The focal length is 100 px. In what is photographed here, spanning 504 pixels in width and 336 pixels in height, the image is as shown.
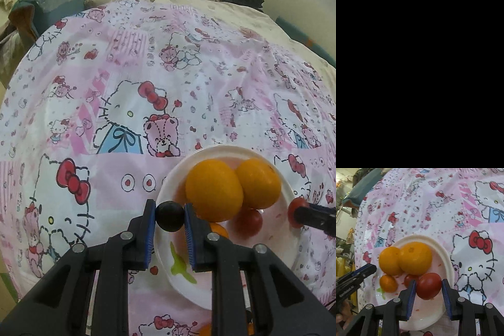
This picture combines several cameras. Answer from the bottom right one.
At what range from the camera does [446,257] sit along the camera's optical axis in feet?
0.495

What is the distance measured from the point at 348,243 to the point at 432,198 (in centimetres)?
216.7

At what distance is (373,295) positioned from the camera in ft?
0.795

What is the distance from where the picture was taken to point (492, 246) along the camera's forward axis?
116 millimetres

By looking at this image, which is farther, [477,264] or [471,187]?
[471,187]

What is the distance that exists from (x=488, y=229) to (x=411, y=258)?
5.53 inches

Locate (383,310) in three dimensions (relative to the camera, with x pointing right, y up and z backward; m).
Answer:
(-0.035, -0.051, -0.070)

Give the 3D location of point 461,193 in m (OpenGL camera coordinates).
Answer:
(0.095, 0.146, -0.185)

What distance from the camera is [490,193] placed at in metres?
0.137

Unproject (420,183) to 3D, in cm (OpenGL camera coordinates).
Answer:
(-0.4, 23.9, -27.0)

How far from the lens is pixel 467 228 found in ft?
0.505

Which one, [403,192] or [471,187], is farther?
[403,192]

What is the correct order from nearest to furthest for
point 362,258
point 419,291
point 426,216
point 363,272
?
point 419,291, point 363,272, point 426,216, point 362,258

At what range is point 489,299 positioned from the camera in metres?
0.103

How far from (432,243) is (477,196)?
152 millimetres

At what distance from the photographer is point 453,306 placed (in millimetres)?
68

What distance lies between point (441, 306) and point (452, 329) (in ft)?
0.171

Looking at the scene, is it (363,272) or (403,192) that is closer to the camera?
(363,272)

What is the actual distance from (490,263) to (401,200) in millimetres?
340

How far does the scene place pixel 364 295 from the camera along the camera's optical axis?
247mm

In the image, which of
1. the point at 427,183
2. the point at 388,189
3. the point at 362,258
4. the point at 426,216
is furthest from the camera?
the point at 388,189

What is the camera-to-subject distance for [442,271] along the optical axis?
15.9cm

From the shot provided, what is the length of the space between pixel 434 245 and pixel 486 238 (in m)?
0.093
